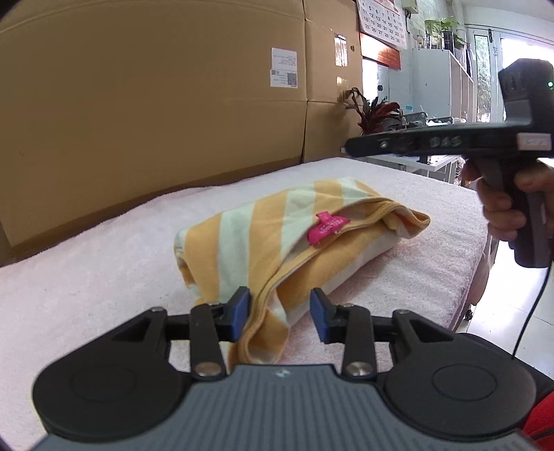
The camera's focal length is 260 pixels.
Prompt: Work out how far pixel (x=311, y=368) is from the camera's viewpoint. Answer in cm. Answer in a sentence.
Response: It's roughly 6.0 cm from the lens.

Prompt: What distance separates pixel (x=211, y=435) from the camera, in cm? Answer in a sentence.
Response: It's roughly 3.8 cm from the lens.

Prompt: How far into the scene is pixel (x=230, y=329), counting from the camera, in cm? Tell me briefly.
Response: 9.2 cm from the camera.

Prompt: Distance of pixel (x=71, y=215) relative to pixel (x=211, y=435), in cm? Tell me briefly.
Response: Roughly 43.0 cm.

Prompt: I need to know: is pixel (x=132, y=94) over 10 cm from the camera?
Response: Yes.

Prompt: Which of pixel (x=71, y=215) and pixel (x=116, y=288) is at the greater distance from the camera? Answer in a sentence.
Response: That would be pixel (x=71, y=215).

